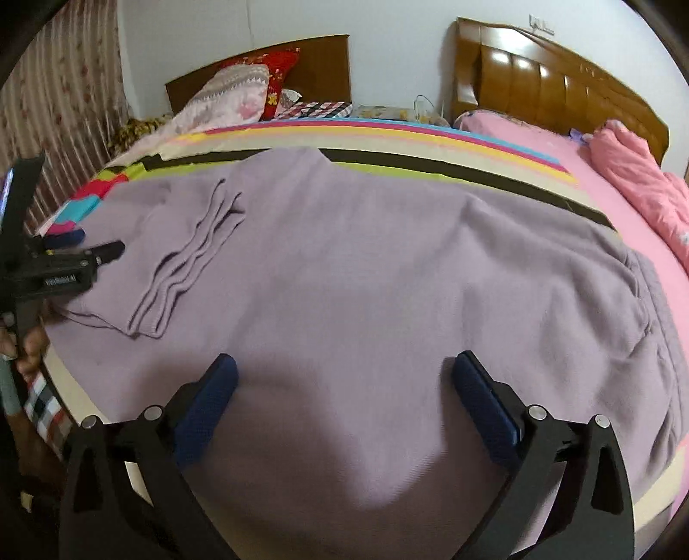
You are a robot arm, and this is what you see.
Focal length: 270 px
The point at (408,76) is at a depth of 114.7 centimetres.
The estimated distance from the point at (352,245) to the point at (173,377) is 13.6 centimetres.
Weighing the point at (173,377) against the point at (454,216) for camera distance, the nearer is the point at (173,377).
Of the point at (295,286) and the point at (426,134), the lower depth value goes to the point at (295,286).
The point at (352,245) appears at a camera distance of 17.4 centimetres.
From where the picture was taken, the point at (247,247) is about 18.2 centimetres away.
